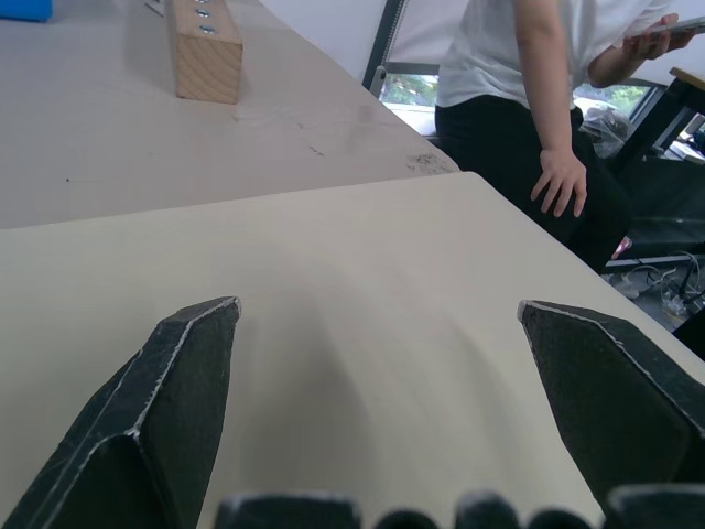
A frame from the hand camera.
- At which pixel can you see a person, and how far away, in inches?
- (540, 99), 32 in
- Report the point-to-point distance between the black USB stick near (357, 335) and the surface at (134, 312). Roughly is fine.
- I can't tell, because I don't see any black USB stick.
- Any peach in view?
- no
